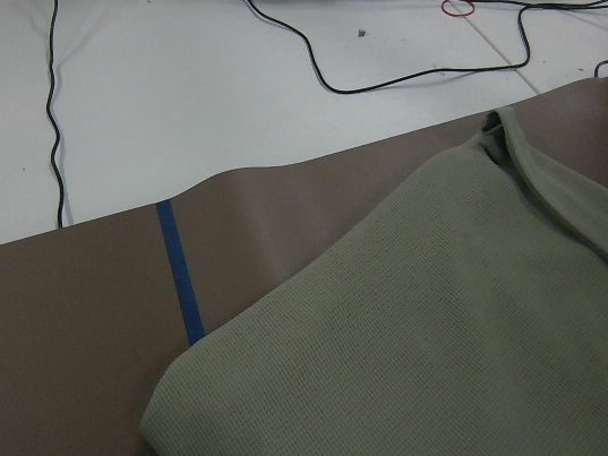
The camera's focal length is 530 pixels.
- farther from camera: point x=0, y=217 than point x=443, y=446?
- yes
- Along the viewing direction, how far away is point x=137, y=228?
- around 0.350 metres
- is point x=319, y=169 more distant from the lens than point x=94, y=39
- no
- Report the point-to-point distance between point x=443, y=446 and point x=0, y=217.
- around 0.439 metres
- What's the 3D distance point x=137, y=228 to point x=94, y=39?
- around 0.420 metres
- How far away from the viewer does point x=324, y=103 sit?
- around 0.579 metres
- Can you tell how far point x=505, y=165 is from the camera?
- around 0.373 metres
